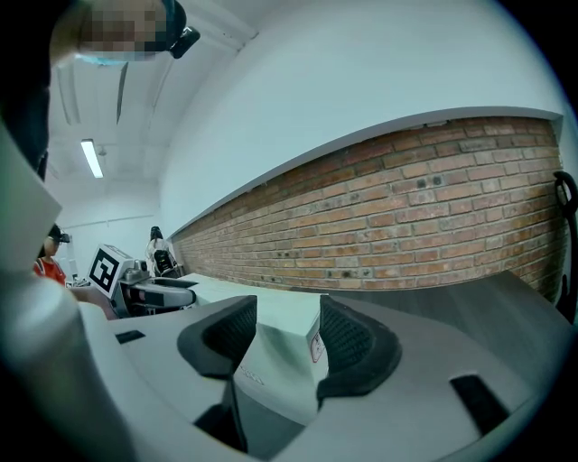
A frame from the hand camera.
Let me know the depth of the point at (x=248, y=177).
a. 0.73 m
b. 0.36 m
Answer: a
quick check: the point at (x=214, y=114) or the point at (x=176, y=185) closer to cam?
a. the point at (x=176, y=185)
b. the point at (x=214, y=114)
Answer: b
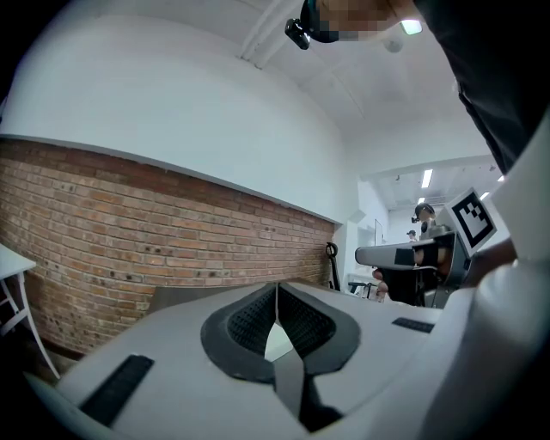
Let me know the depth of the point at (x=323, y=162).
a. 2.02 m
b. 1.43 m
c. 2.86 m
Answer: b
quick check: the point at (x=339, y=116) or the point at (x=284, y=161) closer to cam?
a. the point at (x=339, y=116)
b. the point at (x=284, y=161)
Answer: b
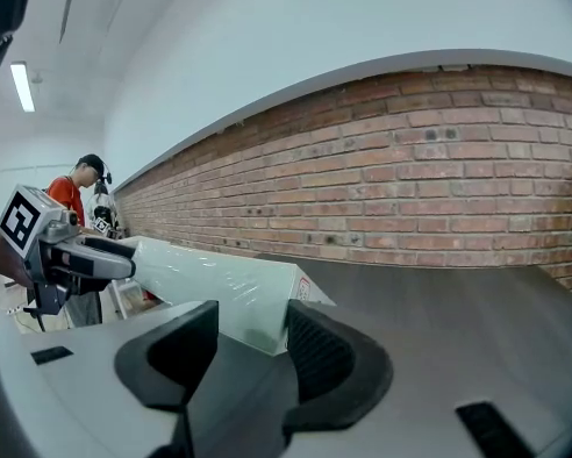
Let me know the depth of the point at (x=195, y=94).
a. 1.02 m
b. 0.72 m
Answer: b
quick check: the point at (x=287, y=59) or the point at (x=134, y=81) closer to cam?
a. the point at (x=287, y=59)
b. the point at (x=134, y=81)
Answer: a
